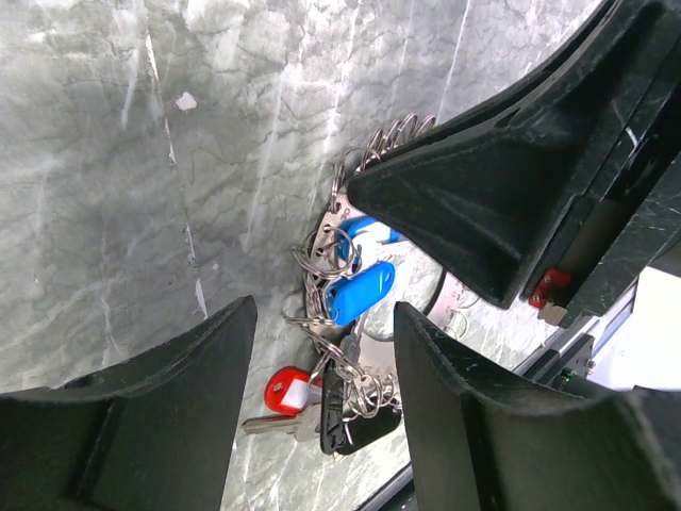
1. Is the blue key at x=353, y=297 on the gripper's line, within 2cm?
nope
2. Would a 2cm advance of the TCP along its approach vector fall short of the blue key at x=353, y=297?
yep
